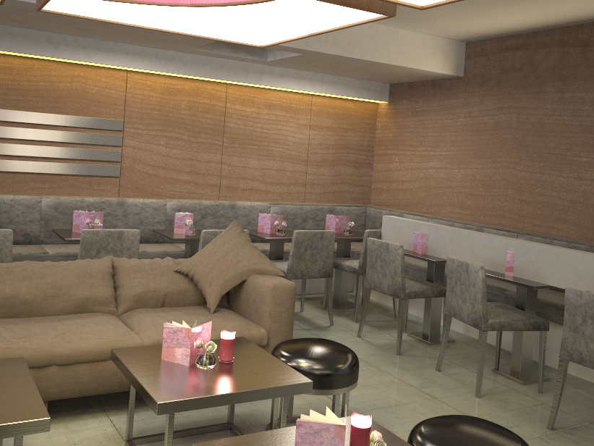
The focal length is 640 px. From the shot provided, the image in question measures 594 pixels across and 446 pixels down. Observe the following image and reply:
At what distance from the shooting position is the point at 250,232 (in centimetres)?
543

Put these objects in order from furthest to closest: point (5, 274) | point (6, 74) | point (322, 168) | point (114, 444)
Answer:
point (322, 168) → point (6, 74) → point (5, 274) → point (114, 444)

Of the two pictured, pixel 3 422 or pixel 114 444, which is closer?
pixel 3 422

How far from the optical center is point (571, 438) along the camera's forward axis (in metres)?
3.35

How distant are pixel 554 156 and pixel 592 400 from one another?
6.41 ft

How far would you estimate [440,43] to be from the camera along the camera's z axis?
224 inches

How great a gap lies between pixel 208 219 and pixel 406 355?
7.63ft

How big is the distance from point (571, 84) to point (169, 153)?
3.48 meters

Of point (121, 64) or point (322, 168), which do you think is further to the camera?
point (322, 168)

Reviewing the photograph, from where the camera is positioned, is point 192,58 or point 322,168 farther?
point 322,168

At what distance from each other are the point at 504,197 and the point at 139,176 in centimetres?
322

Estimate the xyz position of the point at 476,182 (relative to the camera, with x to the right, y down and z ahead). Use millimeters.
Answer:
(1619, -370, 5753)

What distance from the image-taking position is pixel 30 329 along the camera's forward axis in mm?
3157

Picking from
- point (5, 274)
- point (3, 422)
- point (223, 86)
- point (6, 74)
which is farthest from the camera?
point (223, 86)

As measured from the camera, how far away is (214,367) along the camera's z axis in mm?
2746

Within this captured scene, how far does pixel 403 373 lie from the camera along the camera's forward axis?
13.7 ft

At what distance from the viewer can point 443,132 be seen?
611 cm

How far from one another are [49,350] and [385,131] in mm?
4693

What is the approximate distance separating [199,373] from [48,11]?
173cm

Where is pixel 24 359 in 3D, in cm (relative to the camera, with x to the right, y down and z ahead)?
(-112, 56, 270)

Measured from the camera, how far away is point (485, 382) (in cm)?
410

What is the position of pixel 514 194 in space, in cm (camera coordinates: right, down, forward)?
(184, -24, 538)

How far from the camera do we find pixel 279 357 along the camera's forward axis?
9.82 feet
